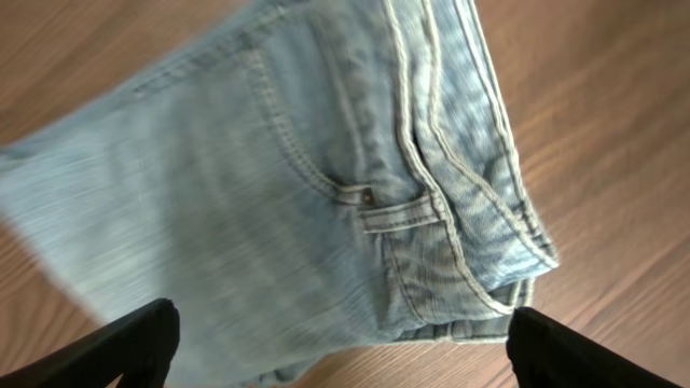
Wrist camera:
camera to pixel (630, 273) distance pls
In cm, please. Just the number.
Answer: 28.3
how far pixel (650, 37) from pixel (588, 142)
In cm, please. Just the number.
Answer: 8.0
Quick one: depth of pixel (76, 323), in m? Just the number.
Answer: 0.263
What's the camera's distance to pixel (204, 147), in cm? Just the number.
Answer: 23.7
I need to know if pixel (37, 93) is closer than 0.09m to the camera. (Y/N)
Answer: N
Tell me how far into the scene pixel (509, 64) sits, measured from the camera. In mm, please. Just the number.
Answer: 239
